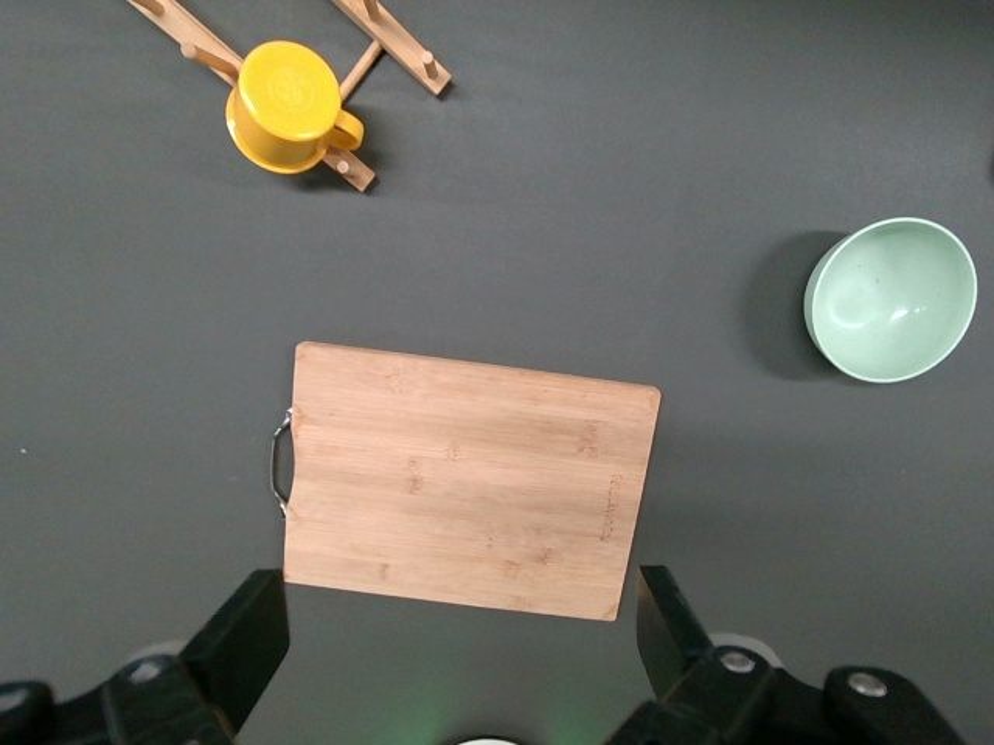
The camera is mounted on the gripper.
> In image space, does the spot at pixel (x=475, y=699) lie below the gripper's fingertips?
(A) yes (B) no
(A)
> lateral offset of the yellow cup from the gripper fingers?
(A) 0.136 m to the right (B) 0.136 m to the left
(B)
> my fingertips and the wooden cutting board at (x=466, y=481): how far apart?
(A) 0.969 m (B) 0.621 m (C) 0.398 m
(C)
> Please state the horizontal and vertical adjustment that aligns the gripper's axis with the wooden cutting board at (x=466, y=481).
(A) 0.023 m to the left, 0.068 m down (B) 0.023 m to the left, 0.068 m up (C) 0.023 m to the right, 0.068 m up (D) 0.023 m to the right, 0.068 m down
(A)
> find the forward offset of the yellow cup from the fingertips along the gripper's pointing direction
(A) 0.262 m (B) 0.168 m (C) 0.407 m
(A)
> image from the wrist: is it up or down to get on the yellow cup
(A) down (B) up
(B)
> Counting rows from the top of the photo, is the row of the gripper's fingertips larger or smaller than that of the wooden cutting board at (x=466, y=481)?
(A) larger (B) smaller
(A)
